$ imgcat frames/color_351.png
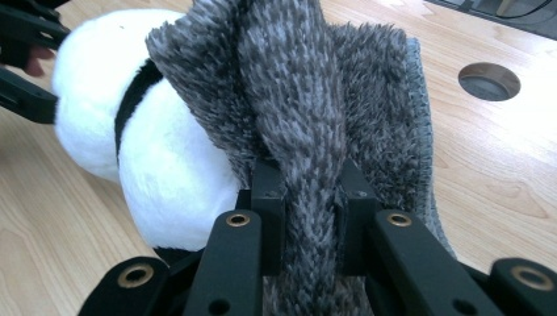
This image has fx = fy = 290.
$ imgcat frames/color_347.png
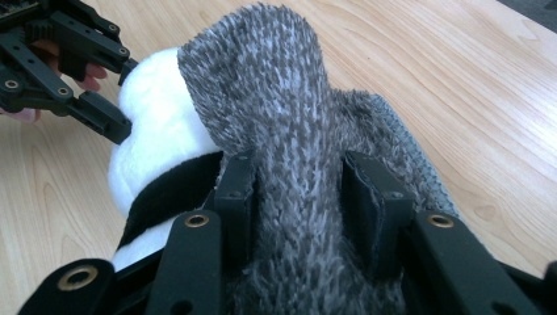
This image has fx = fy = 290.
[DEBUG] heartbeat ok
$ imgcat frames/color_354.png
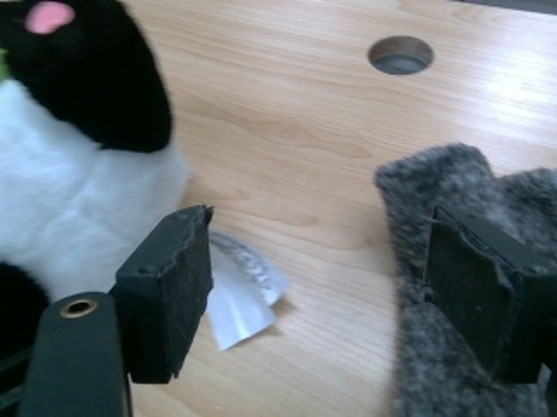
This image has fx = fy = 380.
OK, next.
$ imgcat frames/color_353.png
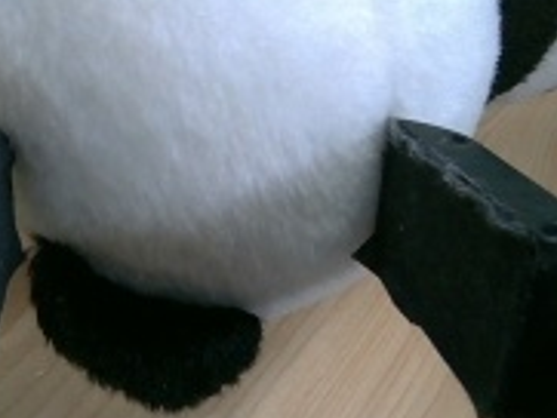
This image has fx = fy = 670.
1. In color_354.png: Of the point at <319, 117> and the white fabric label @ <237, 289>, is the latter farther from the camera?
nope
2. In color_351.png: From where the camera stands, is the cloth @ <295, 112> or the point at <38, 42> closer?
The cloth @ <295, 112> is closer.
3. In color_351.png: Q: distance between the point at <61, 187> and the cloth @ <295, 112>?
Somewhere around 27.2 cm.
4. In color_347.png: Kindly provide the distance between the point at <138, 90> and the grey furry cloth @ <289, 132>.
Roughly 13.3 cm.
